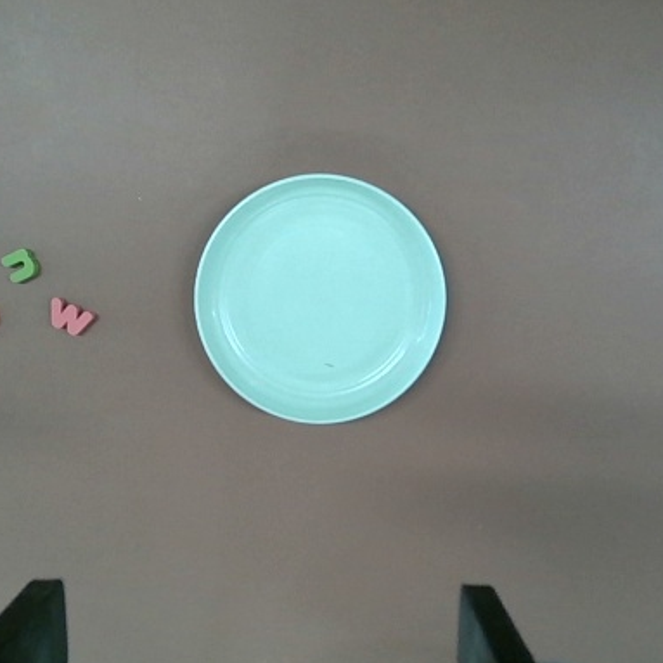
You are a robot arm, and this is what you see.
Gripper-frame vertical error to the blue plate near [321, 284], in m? Move 0.073 m up.
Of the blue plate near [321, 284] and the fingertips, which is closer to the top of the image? The blue plate near [321, 284] is nearer the top of the image than the fingertips.
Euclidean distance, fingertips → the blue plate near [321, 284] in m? About 0.402 m straight-line.
